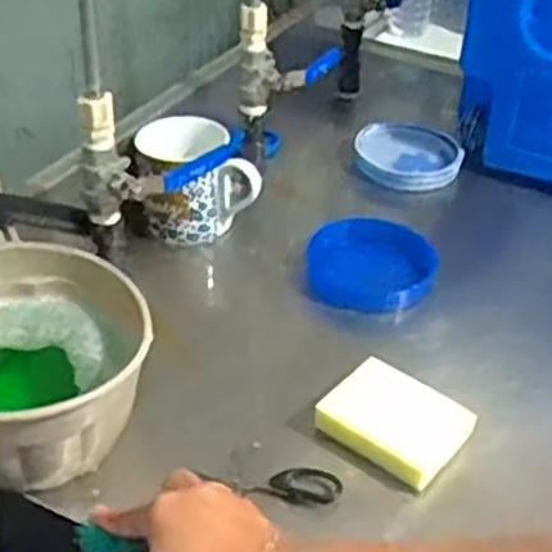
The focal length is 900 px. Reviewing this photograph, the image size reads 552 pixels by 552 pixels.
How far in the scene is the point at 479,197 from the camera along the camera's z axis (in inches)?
39.30

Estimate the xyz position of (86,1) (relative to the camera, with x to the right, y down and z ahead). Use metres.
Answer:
(-0.138, -0.201, 0.668)

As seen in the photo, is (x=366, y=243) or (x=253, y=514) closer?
(x=253, y=514)

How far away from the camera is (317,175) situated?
124.5 cm

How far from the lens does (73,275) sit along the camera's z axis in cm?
71.2

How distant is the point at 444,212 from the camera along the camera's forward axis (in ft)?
3.131

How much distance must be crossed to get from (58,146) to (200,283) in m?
0.200

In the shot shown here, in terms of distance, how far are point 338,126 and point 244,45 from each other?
0.302 meters

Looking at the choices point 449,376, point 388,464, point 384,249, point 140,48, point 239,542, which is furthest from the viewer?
point 140,48

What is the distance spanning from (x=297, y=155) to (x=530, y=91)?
1.302 ft

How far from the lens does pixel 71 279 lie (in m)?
0.715

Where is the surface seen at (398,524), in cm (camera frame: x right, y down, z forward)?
(8.9, 17.9, 65.0)

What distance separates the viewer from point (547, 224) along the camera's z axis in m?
0.949

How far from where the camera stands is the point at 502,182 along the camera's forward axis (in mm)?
1018

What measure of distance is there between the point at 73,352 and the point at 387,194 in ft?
1.447

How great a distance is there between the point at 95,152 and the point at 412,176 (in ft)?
1.317

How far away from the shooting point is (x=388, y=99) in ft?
4.545

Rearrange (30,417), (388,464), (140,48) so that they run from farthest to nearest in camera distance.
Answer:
1. (140,48)
2. (388,464)
3. (30,417)

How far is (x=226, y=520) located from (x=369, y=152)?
0.609m

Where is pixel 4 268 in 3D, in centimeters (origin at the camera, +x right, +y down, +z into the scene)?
(-21.2, -0.6, 72.6)

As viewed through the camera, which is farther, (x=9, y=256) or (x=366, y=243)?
(x=366, y=243)

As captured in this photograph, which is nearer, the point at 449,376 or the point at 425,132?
the point at 449,376

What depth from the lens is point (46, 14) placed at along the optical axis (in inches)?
35.76
